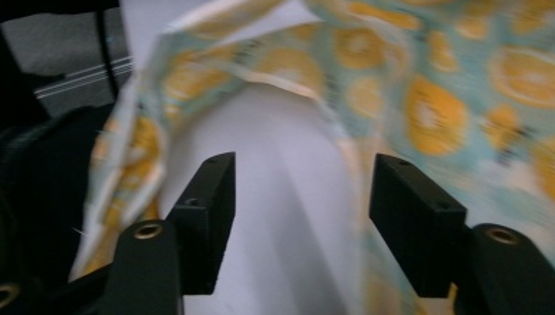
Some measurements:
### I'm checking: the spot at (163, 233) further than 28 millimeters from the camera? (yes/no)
yes

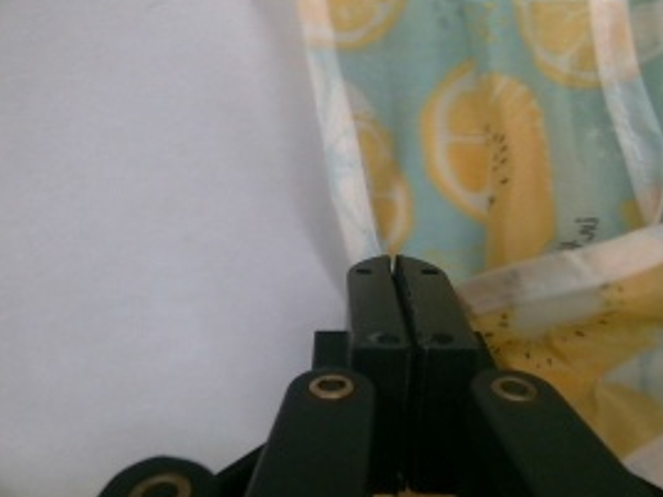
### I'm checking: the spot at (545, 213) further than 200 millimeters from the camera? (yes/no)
no

